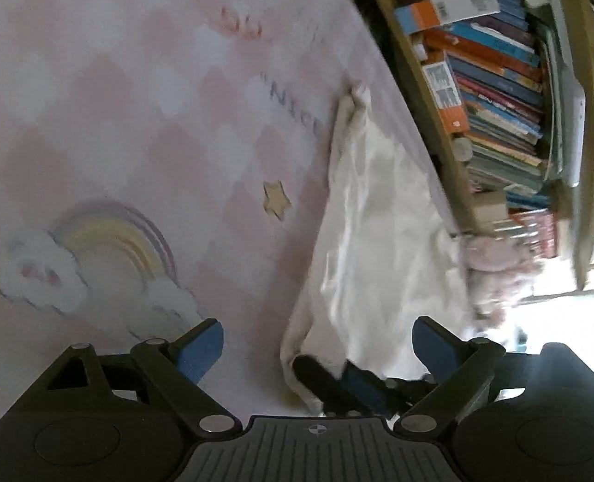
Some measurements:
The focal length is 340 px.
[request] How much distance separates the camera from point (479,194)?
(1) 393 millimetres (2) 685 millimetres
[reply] (2)
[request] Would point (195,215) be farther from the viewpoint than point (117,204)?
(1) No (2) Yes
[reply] (2)
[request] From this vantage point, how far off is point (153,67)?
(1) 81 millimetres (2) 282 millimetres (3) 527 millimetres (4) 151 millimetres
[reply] (4)
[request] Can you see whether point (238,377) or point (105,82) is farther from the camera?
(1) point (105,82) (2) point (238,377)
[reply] (2)
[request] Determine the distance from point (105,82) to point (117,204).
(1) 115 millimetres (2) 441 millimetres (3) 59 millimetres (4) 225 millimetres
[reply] (3)
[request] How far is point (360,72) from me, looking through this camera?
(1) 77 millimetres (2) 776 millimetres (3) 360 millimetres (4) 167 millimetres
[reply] (3)
